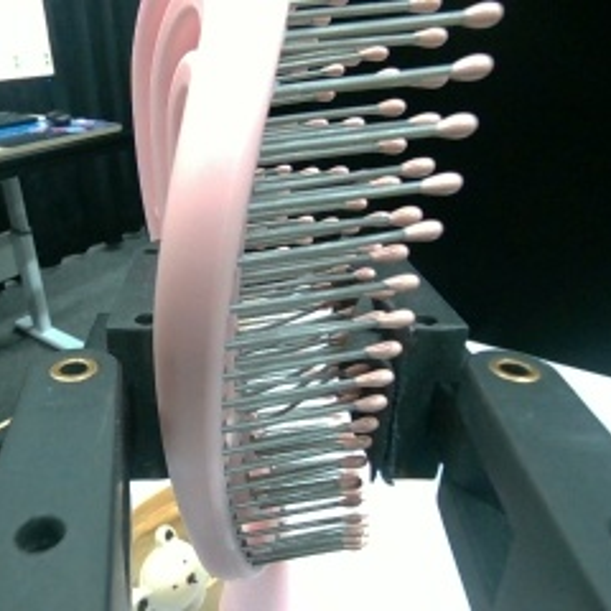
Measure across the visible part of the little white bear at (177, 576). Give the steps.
Physical span ≈ 2.9 cm
Opposite edges: (142, 564), (207, 586)
Apparent span = √((207 − 142)² + (586 − 564)²) = 69 px
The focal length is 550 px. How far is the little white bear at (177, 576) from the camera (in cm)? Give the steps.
Distance = focal length × physical span / apparent span = 550 × 2.9 / 69 = 23.1 cm
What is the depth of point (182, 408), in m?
0.07
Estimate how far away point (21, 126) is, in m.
1.50
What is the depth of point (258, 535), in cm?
9.3
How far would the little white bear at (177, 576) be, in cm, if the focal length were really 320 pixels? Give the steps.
Distance = focal length × physical span / apparent span = 320 × 2.9 / 69 = 13.4 cm
